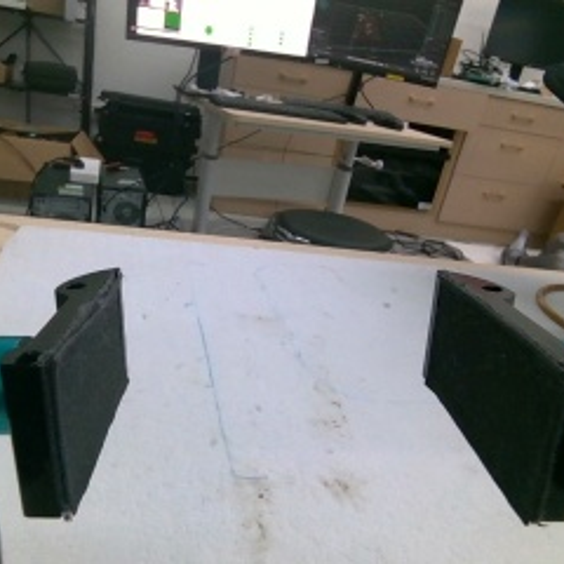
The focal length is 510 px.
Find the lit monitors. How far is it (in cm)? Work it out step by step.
Pixel: (294, 24)
Edges: (130, 28), (311, 28)
Size in the image = 311 - 130 = 181 px
Physical size ≈ 60.0 cm
Depth = focal length · physical size / size in the image = 510 · 60.0 / 181 = 169.1 cm
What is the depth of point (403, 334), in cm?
34.2
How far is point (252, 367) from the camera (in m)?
0.282
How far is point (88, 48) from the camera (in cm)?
270.7
